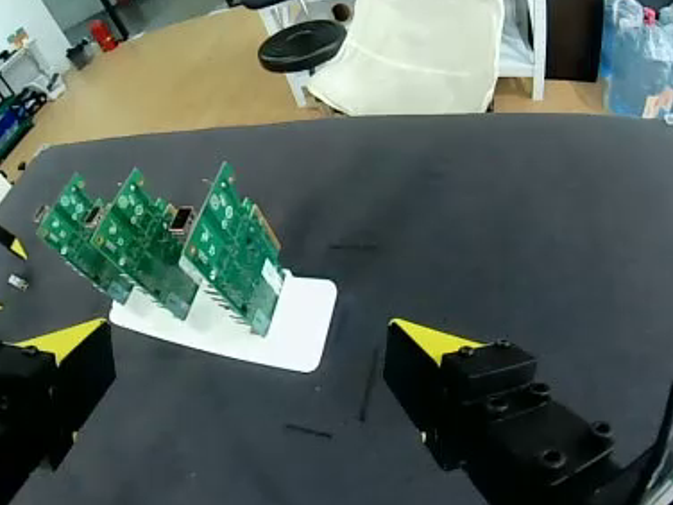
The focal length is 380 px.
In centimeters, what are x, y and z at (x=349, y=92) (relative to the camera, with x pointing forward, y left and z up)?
(109.9, -5.4, 49.1)

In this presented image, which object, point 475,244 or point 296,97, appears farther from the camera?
point 296,97

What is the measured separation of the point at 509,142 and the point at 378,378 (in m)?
0.261

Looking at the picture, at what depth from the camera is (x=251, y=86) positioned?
1.941 metres

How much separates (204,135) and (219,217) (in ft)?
1.124

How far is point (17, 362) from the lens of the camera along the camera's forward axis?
0.186 ft

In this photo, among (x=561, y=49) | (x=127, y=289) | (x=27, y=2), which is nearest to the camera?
(x=127, y=289)

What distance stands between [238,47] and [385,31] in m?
1.651

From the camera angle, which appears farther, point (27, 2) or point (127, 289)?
point (27, 2)

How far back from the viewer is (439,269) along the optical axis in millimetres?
299

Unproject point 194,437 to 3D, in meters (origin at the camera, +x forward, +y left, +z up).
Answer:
(0.261, 0.104, -0.152)

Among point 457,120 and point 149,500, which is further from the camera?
point 457,120

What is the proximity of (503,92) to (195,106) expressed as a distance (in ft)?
5.443

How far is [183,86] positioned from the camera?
7.091ft

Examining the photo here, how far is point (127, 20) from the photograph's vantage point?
3083mm

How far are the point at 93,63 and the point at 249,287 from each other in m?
4.450

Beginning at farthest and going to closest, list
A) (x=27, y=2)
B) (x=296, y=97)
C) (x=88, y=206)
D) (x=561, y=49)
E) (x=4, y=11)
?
1. (x=27, y=2)
2. (x=4, y=11)
3. (x=296, y=97)
4. (x=561, y=49)
5. (x=88, y=206)

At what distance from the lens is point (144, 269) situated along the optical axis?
0.799 ft

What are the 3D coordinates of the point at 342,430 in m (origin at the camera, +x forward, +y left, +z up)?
(0.246, -0.009, -0.126)

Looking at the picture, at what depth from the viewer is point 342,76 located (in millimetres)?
1099

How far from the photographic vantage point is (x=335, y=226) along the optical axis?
349 mm

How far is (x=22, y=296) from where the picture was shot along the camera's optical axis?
0.394 m

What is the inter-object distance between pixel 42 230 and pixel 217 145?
289 millimetres
